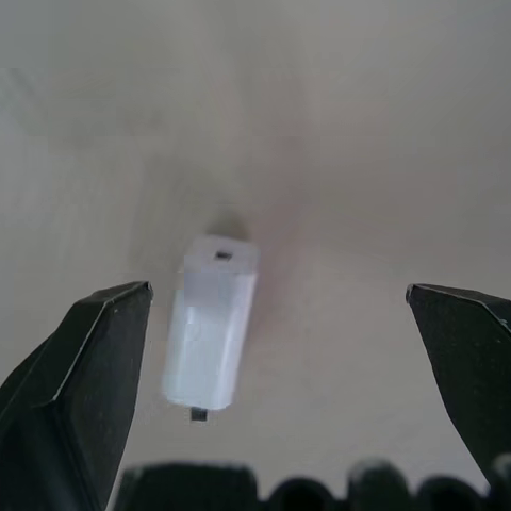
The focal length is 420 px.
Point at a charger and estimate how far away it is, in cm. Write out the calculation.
Position in the image: (211, 318)
Edge pixels: (191, 407), (226, 235)
Size in pixels = sqrt((226 - 191)^2 + (407 - 235)^2) = 176 px
Physical size ≈ 5.8 cm
Distance = focal length * physical size / size in pixels = 420 * 5.8 / 176 = 13.8 cm
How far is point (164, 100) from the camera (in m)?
0.135
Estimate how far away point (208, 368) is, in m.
0.133
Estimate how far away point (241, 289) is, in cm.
12.7
